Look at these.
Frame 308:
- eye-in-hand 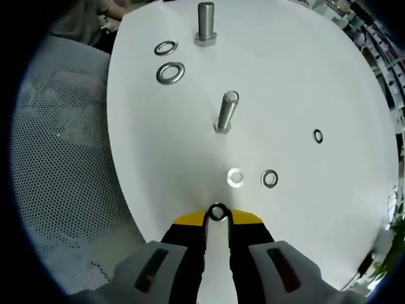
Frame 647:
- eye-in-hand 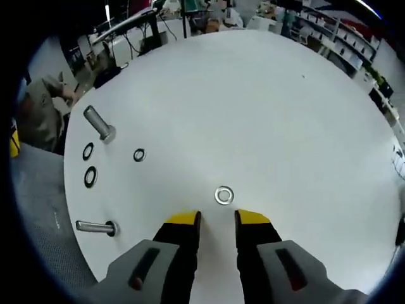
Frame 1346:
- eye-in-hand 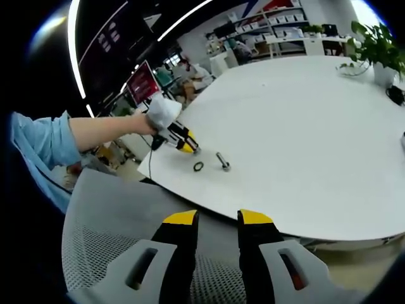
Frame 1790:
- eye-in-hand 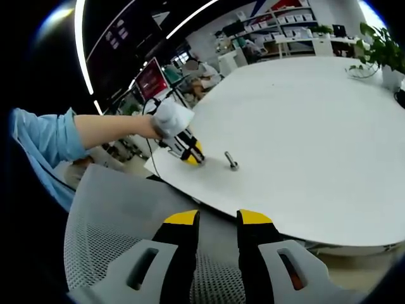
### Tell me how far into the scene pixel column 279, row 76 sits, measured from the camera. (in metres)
0.587 meters

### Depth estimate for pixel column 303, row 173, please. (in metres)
0.229 meters

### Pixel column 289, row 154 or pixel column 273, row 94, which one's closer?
pixel column 289, row 154

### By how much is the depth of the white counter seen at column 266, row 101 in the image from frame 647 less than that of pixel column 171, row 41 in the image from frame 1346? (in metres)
3.265 meters

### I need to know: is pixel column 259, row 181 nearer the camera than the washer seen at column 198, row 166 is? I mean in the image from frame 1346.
yes

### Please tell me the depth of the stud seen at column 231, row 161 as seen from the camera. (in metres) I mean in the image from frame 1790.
0.319 meters

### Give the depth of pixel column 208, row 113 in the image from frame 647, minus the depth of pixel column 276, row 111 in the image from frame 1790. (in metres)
-0.212 meters

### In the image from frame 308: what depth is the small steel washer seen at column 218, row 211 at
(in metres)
0.126 meters

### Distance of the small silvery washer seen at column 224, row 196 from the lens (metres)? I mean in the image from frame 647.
0.138 meters

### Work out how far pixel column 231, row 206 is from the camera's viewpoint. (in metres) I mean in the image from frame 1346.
0.266 meters

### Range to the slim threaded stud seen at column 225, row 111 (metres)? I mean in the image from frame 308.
0.088 meters

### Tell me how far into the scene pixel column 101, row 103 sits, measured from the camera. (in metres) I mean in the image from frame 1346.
3.615 meters

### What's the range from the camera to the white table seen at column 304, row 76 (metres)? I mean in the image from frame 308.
0.148 meters

